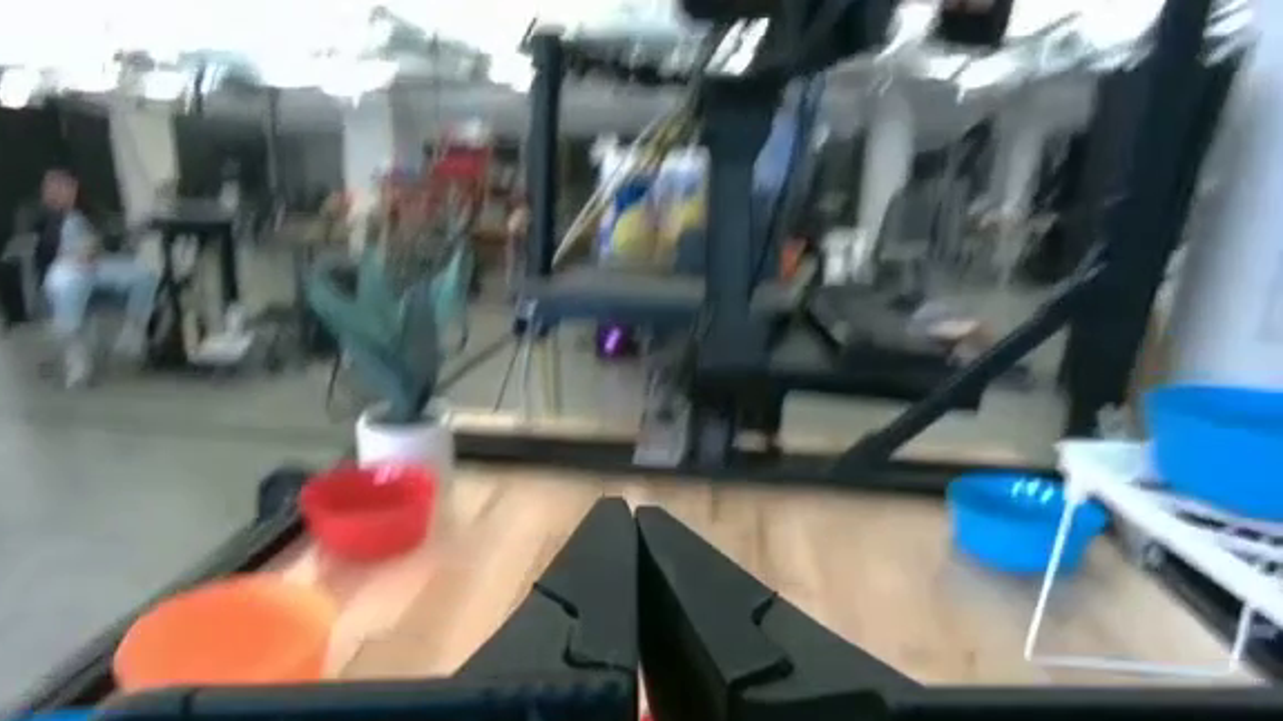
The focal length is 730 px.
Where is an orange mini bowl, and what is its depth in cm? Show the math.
Pixel: (239, 632)
Endpoints: (123, 636), (331, 625)
Apparent span = √((331 − 123)² + (636 − 625)²) = 208 px
Actual span ≈ 10.8 cm
Depth = focal length × actual span / apparent span = 730 × 10.8 / 208 = 37.9 cm
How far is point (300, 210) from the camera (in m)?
3.78
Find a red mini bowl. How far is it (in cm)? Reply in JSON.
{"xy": [358, 532], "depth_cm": 50.4}
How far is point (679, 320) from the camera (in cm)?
76.7
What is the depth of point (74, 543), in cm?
222.0
